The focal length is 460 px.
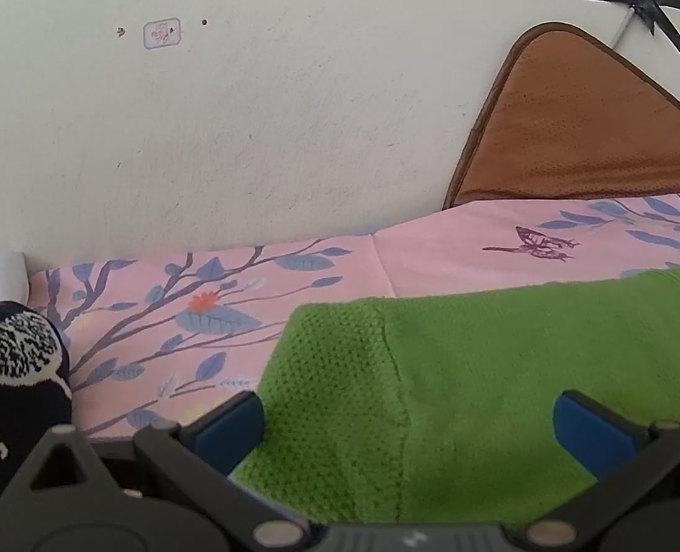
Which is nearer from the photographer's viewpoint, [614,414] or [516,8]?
[614,414]

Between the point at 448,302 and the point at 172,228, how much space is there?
0.989 ft

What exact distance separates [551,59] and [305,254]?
30.7 centimetres

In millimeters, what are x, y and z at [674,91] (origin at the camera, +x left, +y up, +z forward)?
(-399, 235, 425)

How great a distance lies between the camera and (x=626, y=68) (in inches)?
15.64

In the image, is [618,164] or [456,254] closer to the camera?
[456,254]

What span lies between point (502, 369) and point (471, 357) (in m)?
0.014

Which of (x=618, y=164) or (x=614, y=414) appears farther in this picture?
(x=618, y=164)

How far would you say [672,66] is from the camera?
41.1cm

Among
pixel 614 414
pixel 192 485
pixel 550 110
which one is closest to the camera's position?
pixel 192 485

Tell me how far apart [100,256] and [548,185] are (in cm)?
45.8

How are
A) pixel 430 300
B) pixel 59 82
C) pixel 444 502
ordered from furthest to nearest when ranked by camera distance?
pixel 59 82 → pixel 430 300 → pixel 444 502

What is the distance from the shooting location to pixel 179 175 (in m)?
0.400

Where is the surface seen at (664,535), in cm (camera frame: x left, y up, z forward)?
(-4.5, -3.8, 4.6)

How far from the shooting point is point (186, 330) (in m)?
0.305

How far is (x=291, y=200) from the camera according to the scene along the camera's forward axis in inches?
16.80

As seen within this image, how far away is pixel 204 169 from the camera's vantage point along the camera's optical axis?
1.317ft

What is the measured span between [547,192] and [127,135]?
16.26 inches

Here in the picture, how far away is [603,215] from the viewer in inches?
15.51

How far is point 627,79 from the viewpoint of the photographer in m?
0.401

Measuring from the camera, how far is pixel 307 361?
0.183 metres

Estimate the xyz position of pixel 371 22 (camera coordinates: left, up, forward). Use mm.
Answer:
(-20, 226, 367)

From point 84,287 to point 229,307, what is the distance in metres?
0.172
